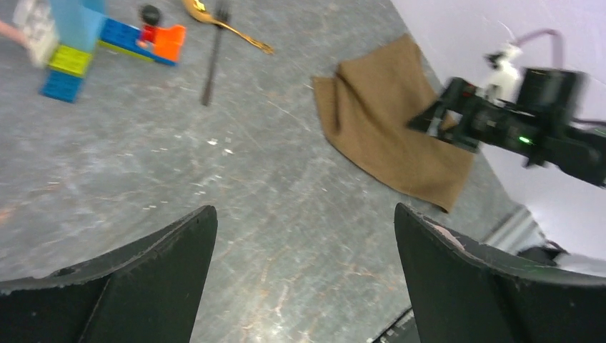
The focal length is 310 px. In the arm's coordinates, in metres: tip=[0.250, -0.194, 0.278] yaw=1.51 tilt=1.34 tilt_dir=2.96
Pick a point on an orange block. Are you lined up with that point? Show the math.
Orange block: pixel (169, 36)
Where the gripper would land if it went straight down: (206, 272)
Gap right in the image ~ -0.095 m
Gap up in the image ~ 0.296 m
Image right, in the arm's axes = (cos(yaw), sin(yaw)) = (cos(1.51), sin(1.51)) = (0.061, 0.998)
Image up, in the arm's axes = (-sin(yaw), cos(yaw)) = (-0.998, 0.061)
Move = gap right * image right + gap up * image up = -0.095 * (0.061, 0.998) + 0.296 * (-0.998, 0.061) = (-0.301, -0.077) m
New position = tip + move = (0.250, -0.194) + (-0.301, -0.077) = (-0.051, -0.271) m
Length of the move = sqrt((-0.301)**2 + (-0.077)**2) = 0.311 m
Lined up (within 0.02 m)? 0.311 >= 0.02, so no
